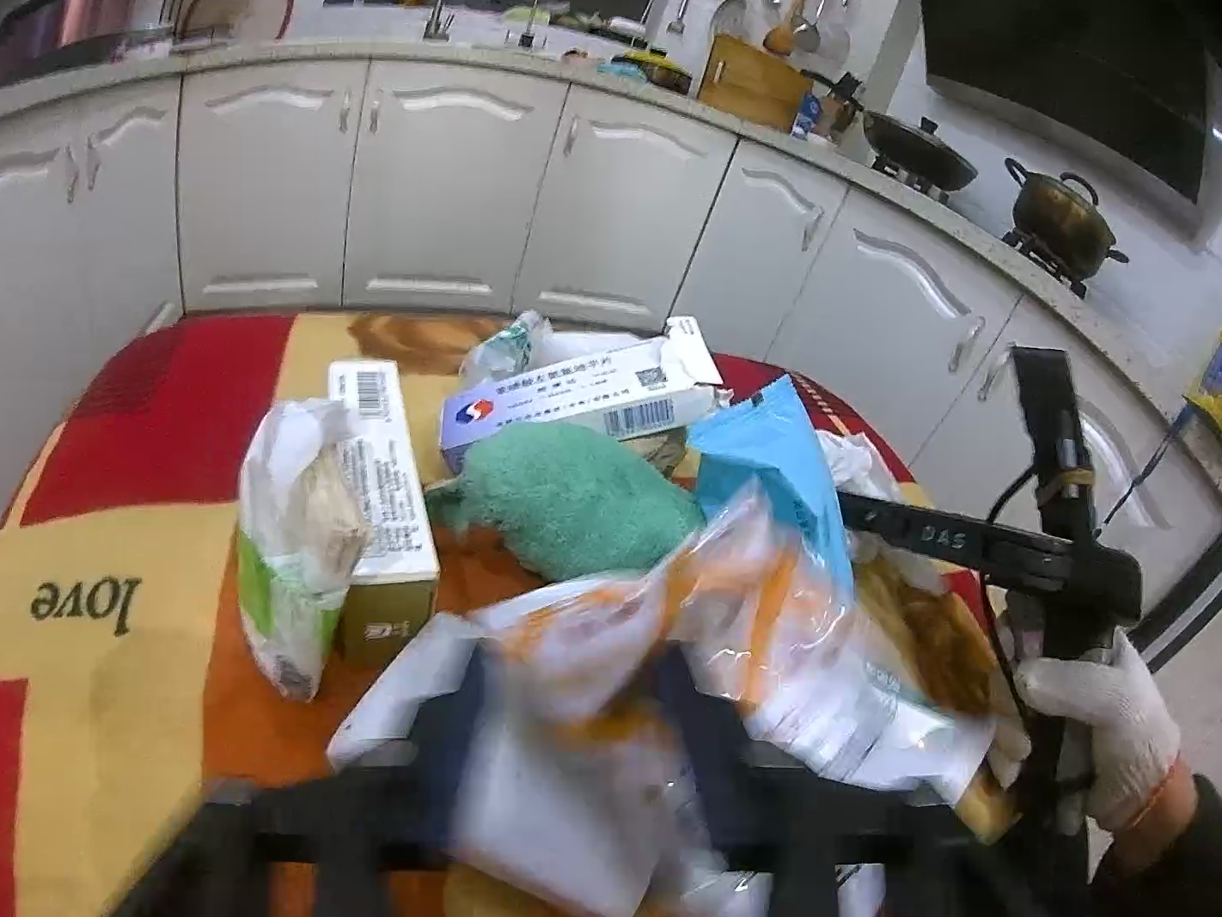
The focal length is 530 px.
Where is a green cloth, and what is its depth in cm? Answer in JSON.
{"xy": [576, 505], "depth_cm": 17.9}
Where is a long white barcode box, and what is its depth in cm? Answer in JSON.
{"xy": [657, 385], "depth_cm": 21.2}
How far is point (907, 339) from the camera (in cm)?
72.7
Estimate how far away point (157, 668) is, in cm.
13.4
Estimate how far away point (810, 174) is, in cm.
86.2
